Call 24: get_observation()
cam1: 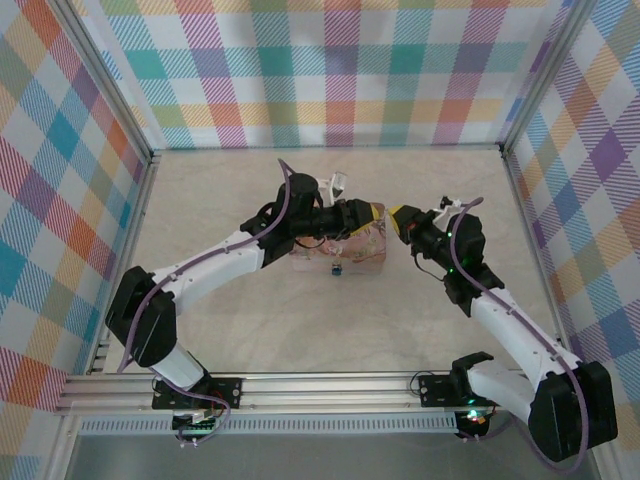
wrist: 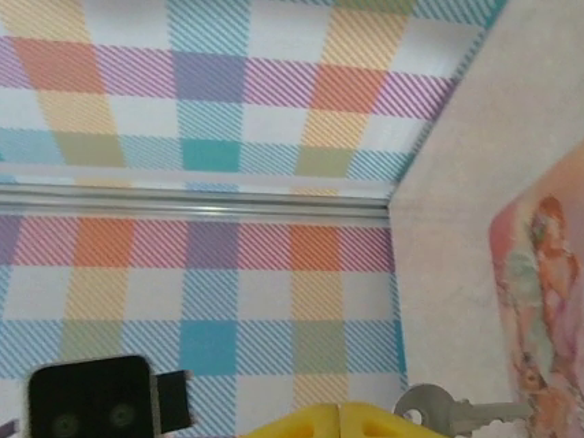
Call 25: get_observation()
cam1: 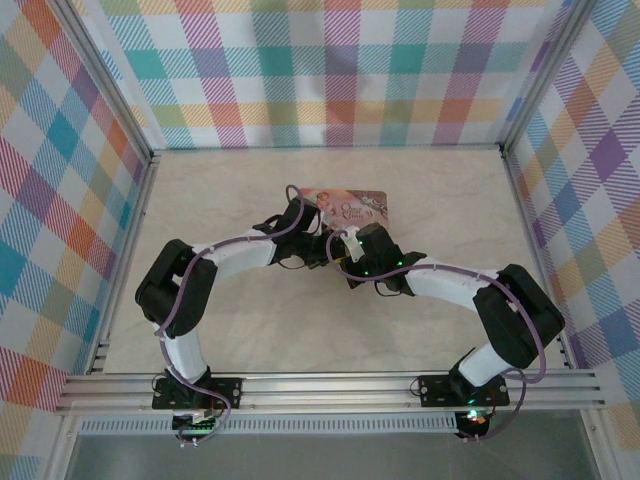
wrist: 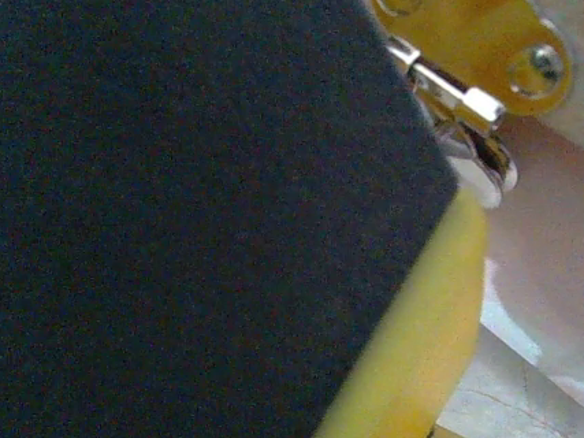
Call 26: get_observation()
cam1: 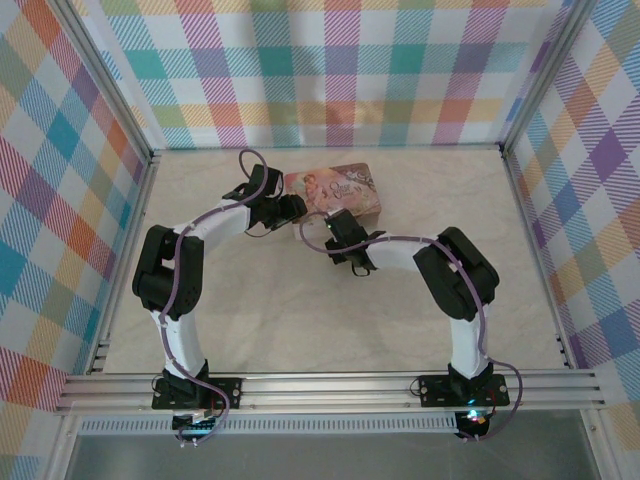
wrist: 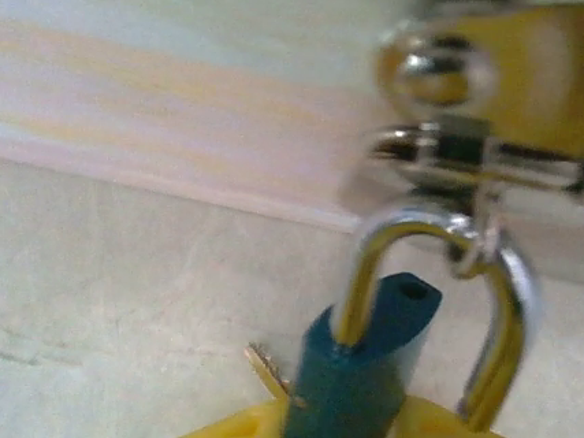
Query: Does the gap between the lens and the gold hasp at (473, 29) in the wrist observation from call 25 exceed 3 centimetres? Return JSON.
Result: {"estimate": true}
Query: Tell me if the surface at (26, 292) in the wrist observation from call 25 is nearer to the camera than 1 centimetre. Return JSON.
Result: {"estimate": false}
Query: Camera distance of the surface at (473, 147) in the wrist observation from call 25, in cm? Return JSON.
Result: {"estimate_cm": 6.2}
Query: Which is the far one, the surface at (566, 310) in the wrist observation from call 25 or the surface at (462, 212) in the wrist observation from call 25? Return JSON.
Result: {"estimate": "surface at (566, 310) in the wrist observation from call 25"}
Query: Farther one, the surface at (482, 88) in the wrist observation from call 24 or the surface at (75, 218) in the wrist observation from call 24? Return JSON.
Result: {"estimate": "surface at (75, 218) in the wrist observation from call 24"}
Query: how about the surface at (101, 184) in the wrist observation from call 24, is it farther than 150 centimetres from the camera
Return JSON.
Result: {"estimate": false}
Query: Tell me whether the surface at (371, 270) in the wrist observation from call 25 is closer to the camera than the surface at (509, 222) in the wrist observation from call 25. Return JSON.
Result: {"estimate": true}
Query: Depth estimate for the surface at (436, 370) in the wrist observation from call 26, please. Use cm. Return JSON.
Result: {"estimate_cm": 9.8}
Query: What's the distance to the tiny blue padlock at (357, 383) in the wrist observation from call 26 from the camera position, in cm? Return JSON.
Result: {"estimate_cm": 6.7}
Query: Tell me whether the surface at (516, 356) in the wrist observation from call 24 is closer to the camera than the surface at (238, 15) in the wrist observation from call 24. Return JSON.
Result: {"estimate": true}
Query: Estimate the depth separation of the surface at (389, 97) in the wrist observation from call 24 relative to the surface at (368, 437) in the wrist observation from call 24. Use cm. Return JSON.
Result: {"estimate_cm": 63.6}
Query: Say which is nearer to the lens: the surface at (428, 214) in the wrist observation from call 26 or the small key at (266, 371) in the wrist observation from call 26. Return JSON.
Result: {"estimate": "surface at (428, 214) in the wrist observation from call 26"}
